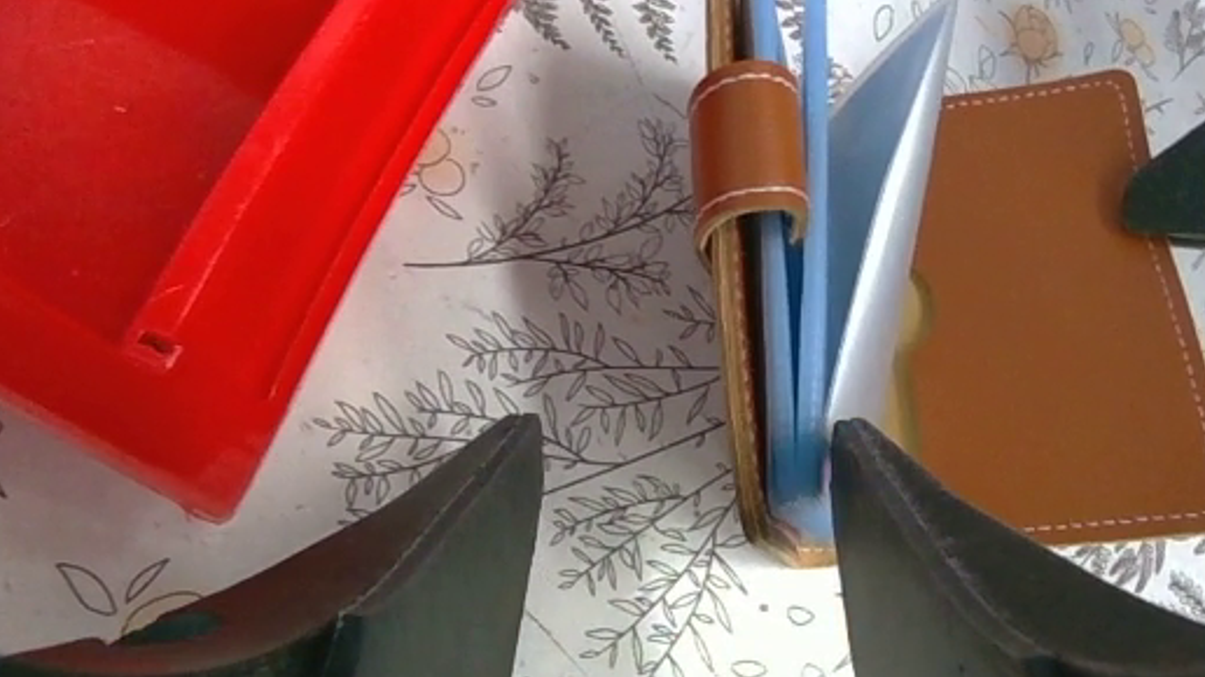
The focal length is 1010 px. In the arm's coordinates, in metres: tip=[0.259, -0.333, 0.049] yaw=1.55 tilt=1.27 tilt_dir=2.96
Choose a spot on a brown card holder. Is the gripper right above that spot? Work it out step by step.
Brown card holder: at (1052, 402)
Where the gripper would land: (580, 489)
Offset right in the picture ≈ 0.087 m
Offset up in the picture ≈ 0.019 m
Picture right, in the arm's axes = (cos(yaw), sin(yaw)) = (cos(1.55), sin(1.55)) = (0.021, 1.000)
Picture up, in the arm's axes = (-sin(yaw), cos(yaw)) = (-1.000, 0.021)
Move = offset right × picture right + offset up × picture up = 0.087 × (0.021, 1.000) + 0.019 × (-1.000, 0.021) = (-0.017, 0.087) m
New position = tip + move = (0.259, -0.333) + (-0.017, 0.087) = (0.242, -0.246) m
Length of the move = √((-0.017)² + 0.087²) = 0.089 m
Lined up (within 0.02 m)? 0.089 ≥ 0.02, so no
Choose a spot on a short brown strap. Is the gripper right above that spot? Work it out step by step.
Short brown strap: at (750, 169)
Where the gripper would land: (580, 489)
Offset right in the picture ≈ 0.000 m
Offset up in the picture ≈ 0.035 m
Picture right, in the arm's axes = (cos(yaw), sin(yaw)) = (cos(1.55), sin(1.55)) = (0.021, 1.000)
Picture up, in the arm's axes = (-sin(yaw), cos(yaw)) = (-1.000, 0.021)
Move = offset right × picture right + offset up × picture up = 0.000 × (0.021, 1.000) + 0.035 × (-1.000, 0.021) = (-0.035, 0.001) m
New position = tip + move = (0.259, -0.333) + (-0.035, 0.001) = (0.224, -0.332) m
Length of the move = √((-0.035)² + 0.001²) = 0.035 m
Lined up (within 0.02 m)? 0.035 ≥ 0.02, so no
